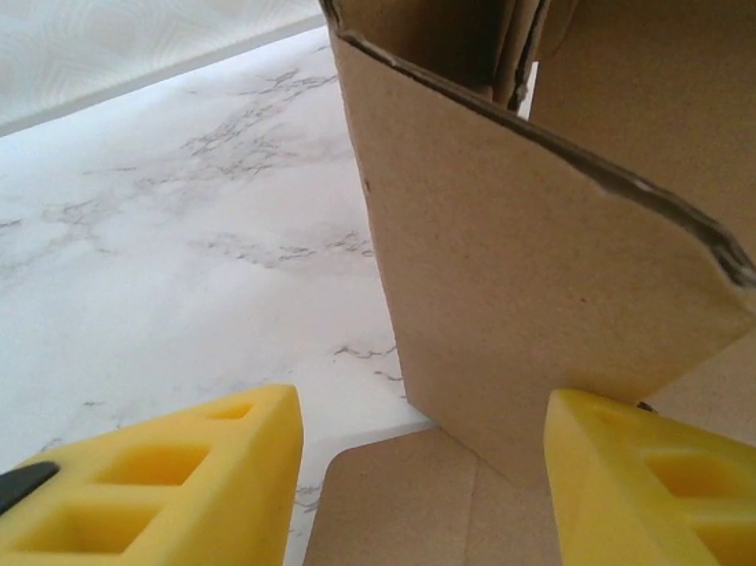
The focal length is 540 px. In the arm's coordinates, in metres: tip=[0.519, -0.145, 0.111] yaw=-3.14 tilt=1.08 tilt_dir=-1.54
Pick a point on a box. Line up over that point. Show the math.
Box: at (649, 239)
Where the gripper would land: (439, 492)
Error right in the image ≈ 0.027 m
Error up in the image ≈ 0.007 m
Image right, in the arm's axes = (cos(yaw), sin(yaw)) = (cos(-3.14), sin(-3.14)) = (-1.000, -0.002)
Image up, in the arm's axes = (-sin(yaw), cos(yaw)) = (0.002, -1.000)
Move = error right · image right + error up · image up = 0.027 · (-1.000, -0.002) + 0.007 · (0.002, -1.000) = (-0.027, -0.007) m
Goal = tip + move = (0.519, -0.145) + (-0.027, -0.007) = (0.492, -0.152) m
Distance to move = √((-0.027)² + (-0.007)²) = 0.028 m
Lined up before the move (within 0.02 m)? 0.028 ≥ 0.02, so no
